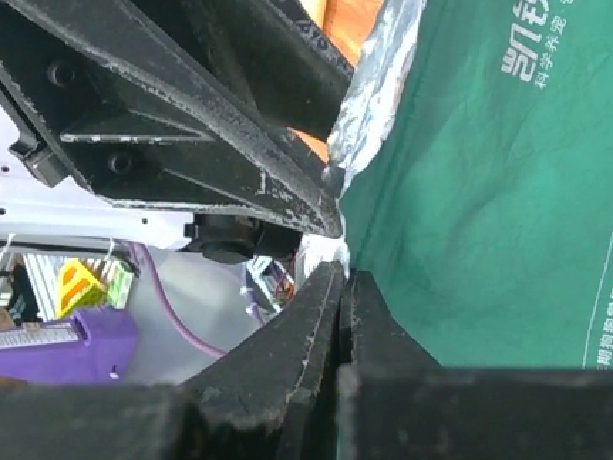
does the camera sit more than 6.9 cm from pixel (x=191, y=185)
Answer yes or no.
yes
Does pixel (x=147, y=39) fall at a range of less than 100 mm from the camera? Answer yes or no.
no
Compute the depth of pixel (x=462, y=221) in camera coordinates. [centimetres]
~14.9 cm
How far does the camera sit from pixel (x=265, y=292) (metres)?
~0.716 m
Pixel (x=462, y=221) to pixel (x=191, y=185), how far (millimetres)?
~75 mm
